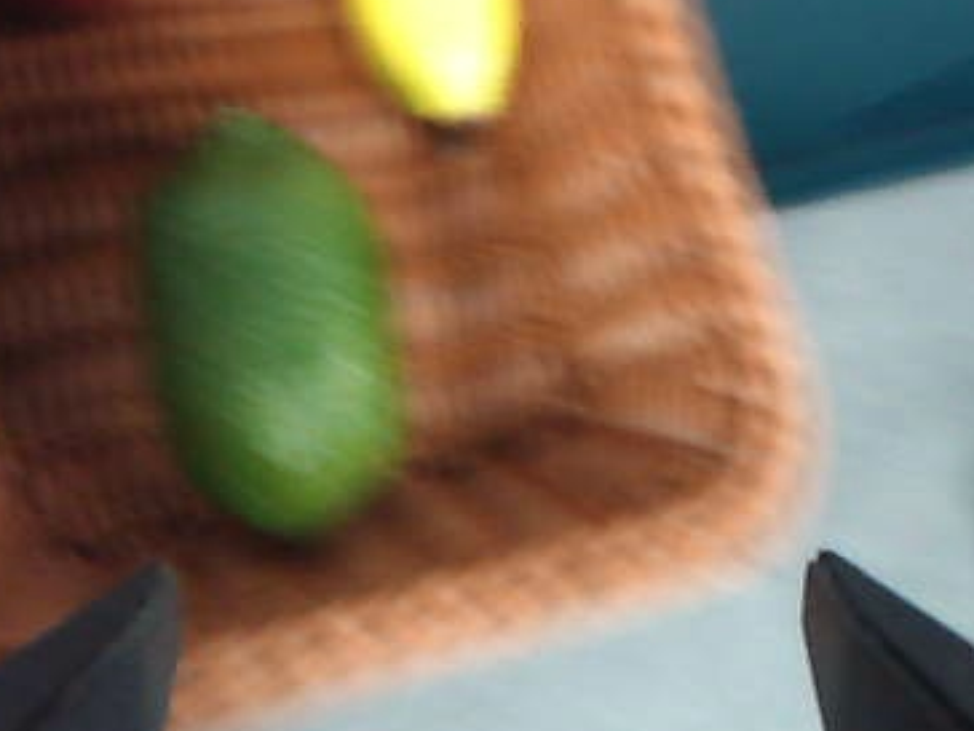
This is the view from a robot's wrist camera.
Counting only the direction the gripper points, the basket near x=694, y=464 is ahead of the jaw tips by 0.124 m.
Along the tool axis, the avocado sits beyond the tool tip by 0.110 m.
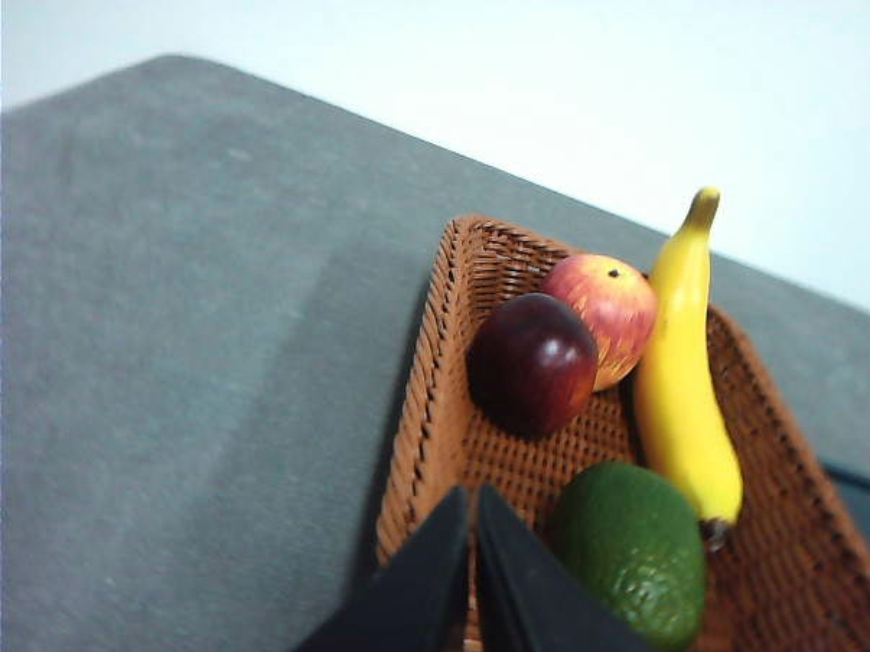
Counting only the direction the gripper points, the dark red fruit is ahead of the jaw tips by 0.170 m.
Along the tool axis, the avocado sits beyond the tool tip by 0.076 m.
